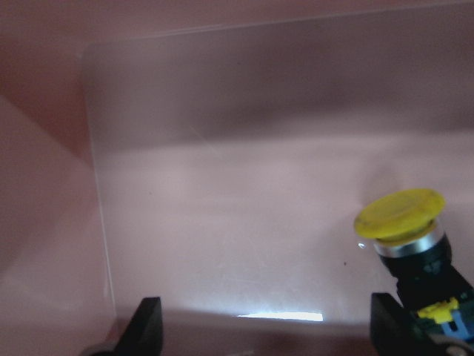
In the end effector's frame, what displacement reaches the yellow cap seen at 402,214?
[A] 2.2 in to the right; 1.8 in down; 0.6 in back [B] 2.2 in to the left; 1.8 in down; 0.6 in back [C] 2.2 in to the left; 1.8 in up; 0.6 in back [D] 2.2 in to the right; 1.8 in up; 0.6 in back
D
